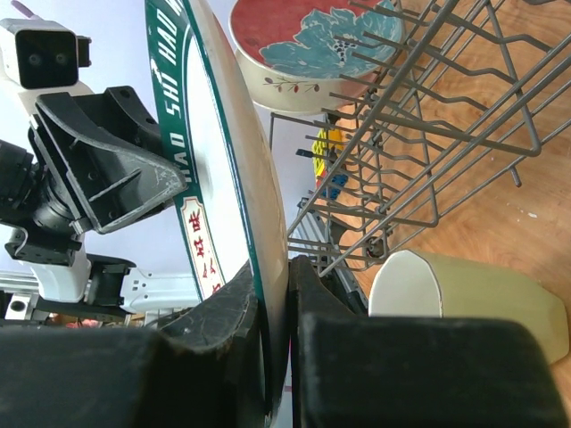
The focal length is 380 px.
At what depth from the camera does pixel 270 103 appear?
0.498 m

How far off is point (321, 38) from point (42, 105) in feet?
1.109

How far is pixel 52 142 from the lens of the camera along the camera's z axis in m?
0.262

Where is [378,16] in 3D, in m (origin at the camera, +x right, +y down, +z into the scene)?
(0.123, -0.259, 0.494)

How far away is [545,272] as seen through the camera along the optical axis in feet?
0.882

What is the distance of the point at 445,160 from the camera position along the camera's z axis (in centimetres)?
39.6

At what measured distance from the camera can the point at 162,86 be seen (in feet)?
0.745

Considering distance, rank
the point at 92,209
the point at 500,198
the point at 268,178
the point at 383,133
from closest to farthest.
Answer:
the point at 268,178 < the point at 92,209 < the point at 500,198 < the point at 383,133

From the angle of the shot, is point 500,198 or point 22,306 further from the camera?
point 22,306

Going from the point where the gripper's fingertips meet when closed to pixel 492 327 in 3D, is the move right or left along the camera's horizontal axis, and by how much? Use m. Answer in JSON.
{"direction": "right", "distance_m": 0.020}

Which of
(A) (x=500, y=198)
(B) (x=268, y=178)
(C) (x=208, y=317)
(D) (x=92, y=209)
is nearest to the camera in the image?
(C) (x=208, y=317)

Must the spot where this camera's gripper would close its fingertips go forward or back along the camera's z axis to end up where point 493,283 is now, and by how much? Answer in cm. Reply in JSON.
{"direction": "forward", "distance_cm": 8.2}

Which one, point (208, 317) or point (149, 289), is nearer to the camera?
point (208, 317)

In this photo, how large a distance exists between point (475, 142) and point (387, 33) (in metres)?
0.312

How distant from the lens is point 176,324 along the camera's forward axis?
3.06 inches

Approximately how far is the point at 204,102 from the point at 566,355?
27.6 cm

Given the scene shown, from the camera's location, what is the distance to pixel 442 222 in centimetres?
39.0

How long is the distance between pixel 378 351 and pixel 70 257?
44.5 cm

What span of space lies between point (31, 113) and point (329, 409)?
31.9 cm

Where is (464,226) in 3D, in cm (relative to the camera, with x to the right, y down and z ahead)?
(17.0, 1.2, 35.8)

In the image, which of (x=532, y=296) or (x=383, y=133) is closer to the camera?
(x=532, y=296)

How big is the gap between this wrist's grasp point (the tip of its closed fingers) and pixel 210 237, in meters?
0.096

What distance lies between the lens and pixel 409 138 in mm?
471

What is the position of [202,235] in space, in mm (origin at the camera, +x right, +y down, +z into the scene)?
(-53, 14, 245)

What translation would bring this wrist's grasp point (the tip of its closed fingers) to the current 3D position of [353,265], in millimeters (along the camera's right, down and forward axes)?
(105, 60, 427)

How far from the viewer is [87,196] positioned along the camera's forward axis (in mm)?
257

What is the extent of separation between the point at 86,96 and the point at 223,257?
0.167 meters
